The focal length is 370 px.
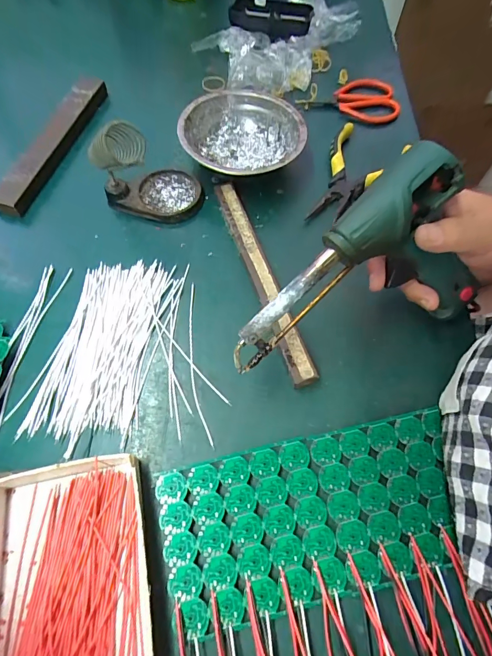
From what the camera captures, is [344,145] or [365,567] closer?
[365,567]

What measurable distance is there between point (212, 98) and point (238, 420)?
0.325 metres

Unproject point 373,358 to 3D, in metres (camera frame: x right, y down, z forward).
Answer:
(0.108, 0.025, 0.309)

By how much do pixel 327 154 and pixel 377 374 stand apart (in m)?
0.246

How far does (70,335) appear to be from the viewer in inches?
12.20

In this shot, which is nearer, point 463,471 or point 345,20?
point 463,471

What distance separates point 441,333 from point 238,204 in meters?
0.218

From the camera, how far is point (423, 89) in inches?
27.78

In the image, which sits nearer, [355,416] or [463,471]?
[463,471]

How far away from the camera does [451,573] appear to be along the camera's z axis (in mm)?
236

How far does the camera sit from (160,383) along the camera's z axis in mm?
294

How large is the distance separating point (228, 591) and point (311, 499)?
75mm

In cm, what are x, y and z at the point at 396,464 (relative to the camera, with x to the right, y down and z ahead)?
(10.8, 9.8, 26.3)

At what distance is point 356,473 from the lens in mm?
260

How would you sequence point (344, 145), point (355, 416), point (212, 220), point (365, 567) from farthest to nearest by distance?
1. point (344, 145)
2. point (212, 220)
3. point (355, 416)
4. point (365, 567)

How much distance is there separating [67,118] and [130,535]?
0.414 meters

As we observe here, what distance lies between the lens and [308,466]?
0.261 m

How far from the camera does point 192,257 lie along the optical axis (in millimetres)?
347

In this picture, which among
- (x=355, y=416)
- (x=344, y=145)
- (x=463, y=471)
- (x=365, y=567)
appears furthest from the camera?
(x=344, y=145)

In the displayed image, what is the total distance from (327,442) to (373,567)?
8.0 centimetres

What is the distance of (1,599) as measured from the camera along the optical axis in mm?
225

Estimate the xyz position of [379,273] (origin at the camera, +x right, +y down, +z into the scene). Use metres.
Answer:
(0.098, -0.040, 0.269)

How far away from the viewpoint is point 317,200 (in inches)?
14.83
